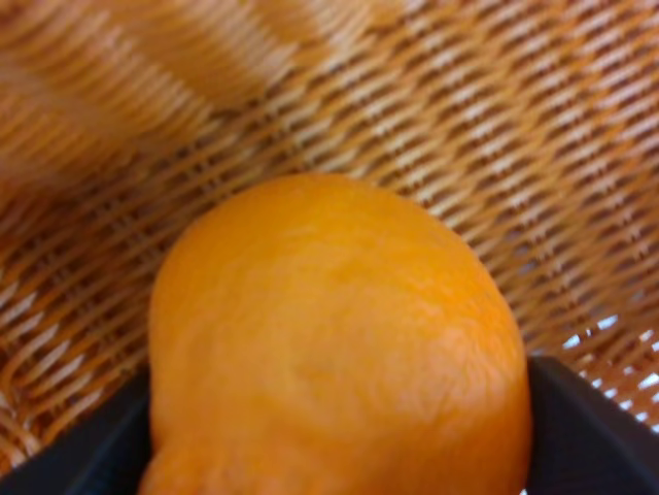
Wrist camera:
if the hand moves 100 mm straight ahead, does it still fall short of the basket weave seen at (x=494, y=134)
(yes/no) No.
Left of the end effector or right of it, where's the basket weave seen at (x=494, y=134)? Right, that's it.
